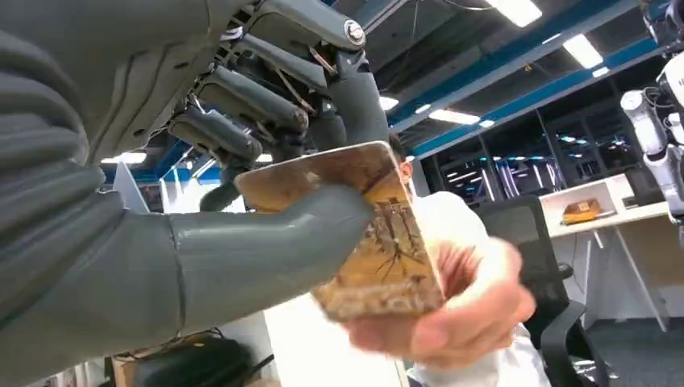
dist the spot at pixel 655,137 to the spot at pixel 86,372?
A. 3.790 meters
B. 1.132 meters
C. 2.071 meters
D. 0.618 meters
C
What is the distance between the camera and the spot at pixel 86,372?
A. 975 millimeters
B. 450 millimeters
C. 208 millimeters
A
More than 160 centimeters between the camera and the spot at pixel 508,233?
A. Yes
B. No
B
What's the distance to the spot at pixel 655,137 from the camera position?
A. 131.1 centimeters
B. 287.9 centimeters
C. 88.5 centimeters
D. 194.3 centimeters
A
